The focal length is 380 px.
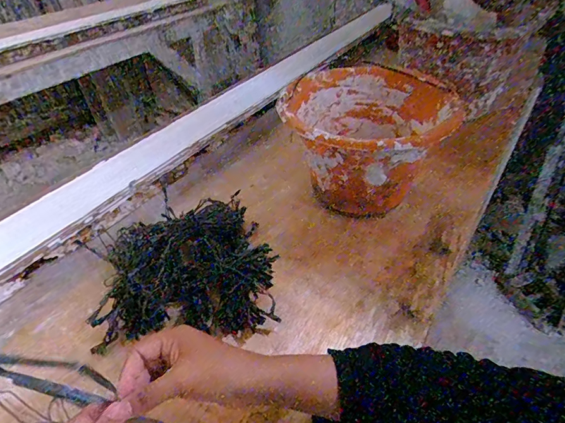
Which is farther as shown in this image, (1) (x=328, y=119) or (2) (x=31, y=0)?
(2) (x=31, y=0)

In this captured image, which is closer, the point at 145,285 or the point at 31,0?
the point at 145,285

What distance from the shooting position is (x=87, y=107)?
91.00 inches

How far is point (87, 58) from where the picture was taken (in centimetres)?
142.4

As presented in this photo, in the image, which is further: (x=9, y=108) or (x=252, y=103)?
(x=9, y=108)

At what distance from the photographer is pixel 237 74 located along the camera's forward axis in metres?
2.324

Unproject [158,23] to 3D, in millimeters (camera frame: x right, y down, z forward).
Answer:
(-521, -789, 1575)

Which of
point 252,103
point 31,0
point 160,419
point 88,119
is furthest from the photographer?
point 88,119

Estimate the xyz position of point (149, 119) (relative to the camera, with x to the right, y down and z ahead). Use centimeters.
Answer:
(-79.5, -54.9, 224.3)

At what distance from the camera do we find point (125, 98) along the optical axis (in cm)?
219.9

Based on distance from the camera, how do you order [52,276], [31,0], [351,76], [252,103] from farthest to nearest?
[31,0] → [252,103] → [351,76] → [52,276]

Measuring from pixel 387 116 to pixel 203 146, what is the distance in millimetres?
326

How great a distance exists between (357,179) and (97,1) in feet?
7.410

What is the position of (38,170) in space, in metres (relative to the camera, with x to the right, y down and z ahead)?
(-1.430, -0.242, 2.198)

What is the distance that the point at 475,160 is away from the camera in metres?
0.494

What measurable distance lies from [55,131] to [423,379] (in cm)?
249.1

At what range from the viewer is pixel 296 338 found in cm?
43.8

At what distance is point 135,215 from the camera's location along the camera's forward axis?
2.000ft

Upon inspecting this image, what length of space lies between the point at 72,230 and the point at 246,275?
255 millimetres

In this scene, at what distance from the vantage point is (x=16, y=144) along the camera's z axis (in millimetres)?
2118

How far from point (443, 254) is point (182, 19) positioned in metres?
1.679

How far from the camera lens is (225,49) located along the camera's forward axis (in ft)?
7.315

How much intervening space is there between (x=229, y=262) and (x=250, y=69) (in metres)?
2.011
